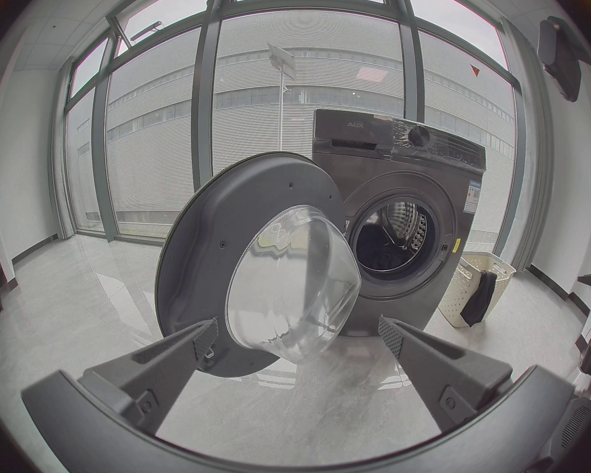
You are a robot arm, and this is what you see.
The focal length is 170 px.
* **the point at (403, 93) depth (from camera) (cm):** 87.3
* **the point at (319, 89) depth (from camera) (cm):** 93.8
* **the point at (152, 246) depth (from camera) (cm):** 138.7
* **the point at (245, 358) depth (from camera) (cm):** 26.9
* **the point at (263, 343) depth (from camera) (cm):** 25.2
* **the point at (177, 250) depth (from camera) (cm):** 16.3
